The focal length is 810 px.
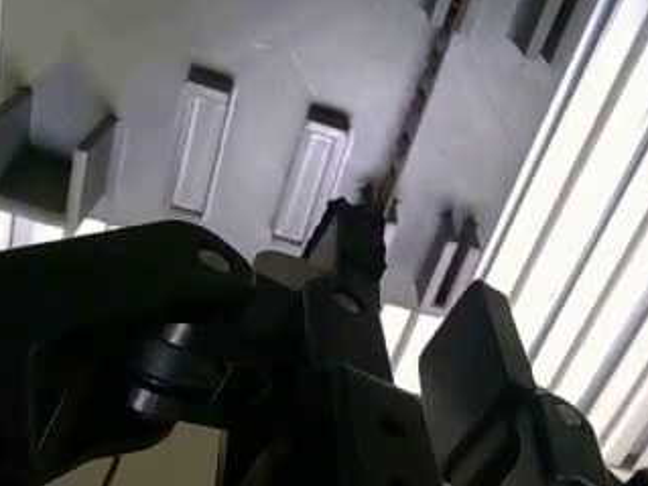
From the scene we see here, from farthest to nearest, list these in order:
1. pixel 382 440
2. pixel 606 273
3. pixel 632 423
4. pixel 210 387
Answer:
pixel 632 423, pixel 606 273, pixel 210 387, pixel 382 440

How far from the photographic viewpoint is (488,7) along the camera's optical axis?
300 millimetres

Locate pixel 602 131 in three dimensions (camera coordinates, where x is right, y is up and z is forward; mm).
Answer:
(113, 45, 324)

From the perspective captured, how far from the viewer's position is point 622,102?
31.9 centimetres

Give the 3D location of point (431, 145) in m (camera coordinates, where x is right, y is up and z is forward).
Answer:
(0.043, 0.038, 0.324)

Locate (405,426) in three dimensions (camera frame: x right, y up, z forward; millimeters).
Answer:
(9, -20, 88)

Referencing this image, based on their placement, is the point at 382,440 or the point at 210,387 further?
the point at 210,387

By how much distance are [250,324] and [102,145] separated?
227 millimetres

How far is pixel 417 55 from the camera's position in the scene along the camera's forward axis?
309 millimetres

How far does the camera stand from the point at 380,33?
1.005 ft

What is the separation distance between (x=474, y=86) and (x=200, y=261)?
0.748 ft

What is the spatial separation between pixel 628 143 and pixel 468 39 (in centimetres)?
8.2

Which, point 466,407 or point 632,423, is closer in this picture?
point 466,407

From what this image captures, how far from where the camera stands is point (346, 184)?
13.11 inches

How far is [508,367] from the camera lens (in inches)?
4.86

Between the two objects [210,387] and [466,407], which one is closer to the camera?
[210,387]

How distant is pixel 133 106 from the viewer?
0.324m

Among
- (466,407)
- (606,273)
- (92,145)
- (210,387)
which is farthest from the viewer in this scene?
(606,273)

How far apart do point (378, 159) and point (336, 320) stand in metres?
0.224

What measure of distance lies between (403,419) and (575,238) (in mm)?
277

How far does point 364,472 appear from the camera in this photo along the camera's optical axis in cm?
7.7

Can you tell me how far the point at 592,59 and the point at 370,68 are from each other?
8.6 centimetres

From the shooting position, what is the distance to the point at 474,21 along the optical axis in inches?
11.59
